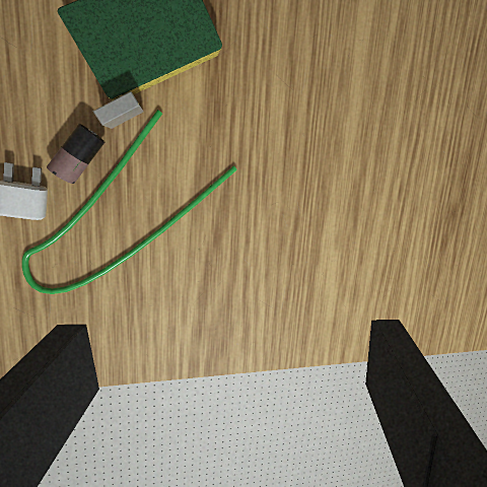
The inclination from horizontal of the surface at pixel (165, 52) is 0 deg.
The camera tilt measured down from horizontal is 72 deg.
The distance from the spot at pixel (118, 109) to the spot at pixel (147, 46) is 6.4 cm.
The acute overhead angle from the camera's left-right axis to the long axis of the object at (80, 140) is 52 deg.
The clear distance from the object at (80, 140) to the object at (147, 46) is 3.4 cm.
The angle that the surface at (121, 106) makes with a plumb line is 90 deg.
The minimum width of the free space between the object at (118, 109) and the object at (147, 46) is 0.5 cm.
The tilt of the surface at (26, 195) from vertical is 90 deg.
